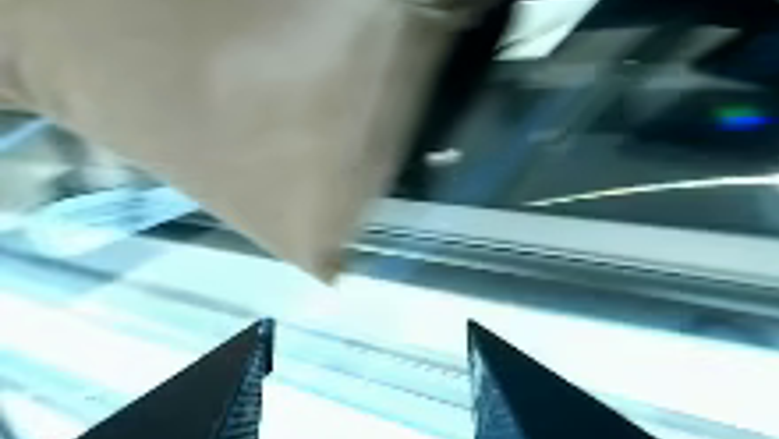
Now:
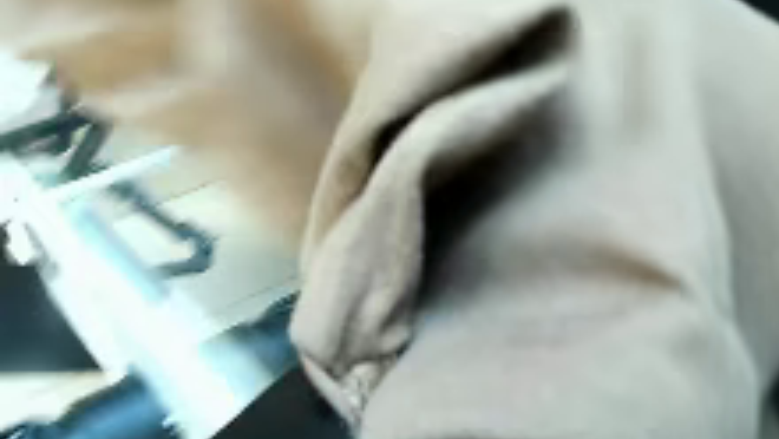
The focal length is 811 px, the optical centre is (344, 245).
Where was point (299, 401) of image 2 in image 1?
on the gripper
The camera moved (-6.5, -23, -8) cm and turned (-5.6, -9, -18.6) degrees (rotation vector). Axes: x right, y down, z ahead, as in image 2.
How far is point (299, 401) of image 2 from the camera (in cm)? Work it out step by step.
Same point in image 1: it moves with the camera, so can't triangulate
Depth ≈ 12.4 cm
